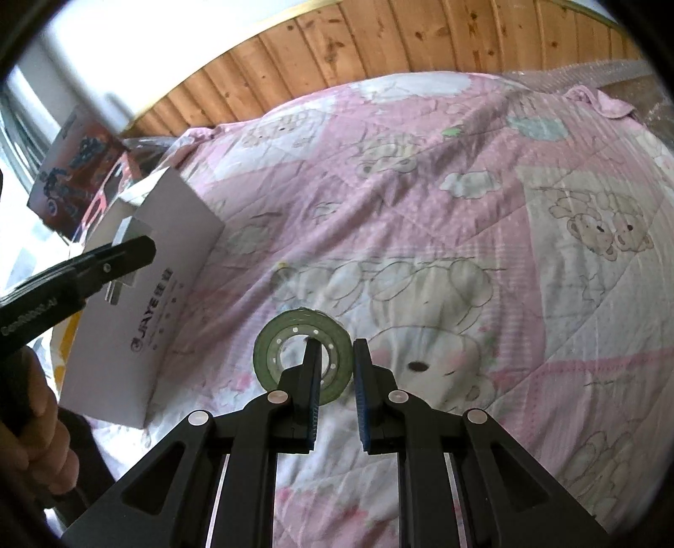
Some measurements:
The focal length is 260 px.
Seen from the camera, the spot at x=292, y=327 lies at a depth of 12cm.
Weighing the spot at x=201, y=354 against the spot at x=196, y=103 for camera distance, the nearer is the spot at x=201, y=354.
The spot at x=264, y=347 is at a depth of 12cm.
